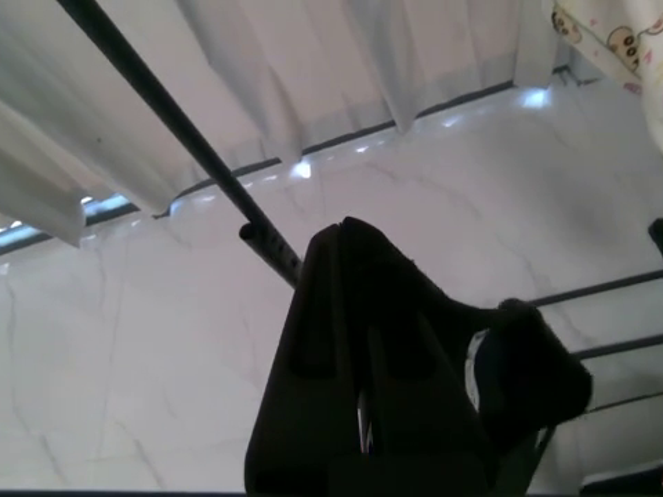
[request] How far back from the lens is pixel (421, 162)? Answer in feet.
[reply] 4.7 feet.
[request] Could you work out the distance between pixel (421, 162) and pixel (503, 89)? Answer in feet.
[reply] 1.1 feet.
[request] Could you work out the distance between pixel (384, 50) and pixel (452, 130)? Answer in feet.
[reply] 1.1 feet.
[request] Is pixel (598, 257) in front of pixel (290, 62), as seen from the camera?
[reply] Yes.
